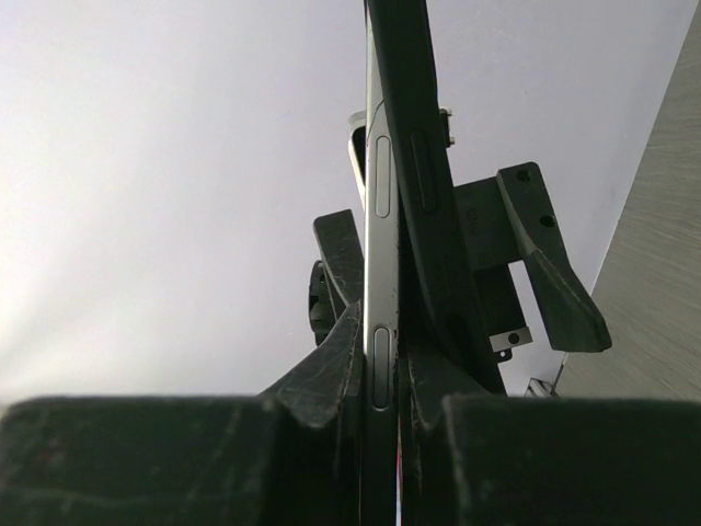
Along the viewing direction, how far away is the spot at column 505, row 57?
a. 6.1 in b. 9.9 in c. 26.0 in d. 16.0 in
c. 26.0 in
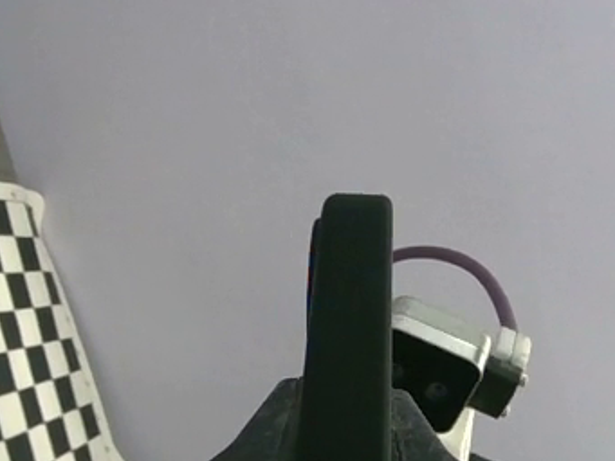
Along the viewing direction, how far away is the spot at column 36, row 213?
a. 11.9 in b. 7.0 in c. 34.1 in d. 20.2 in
c. 34.1 in
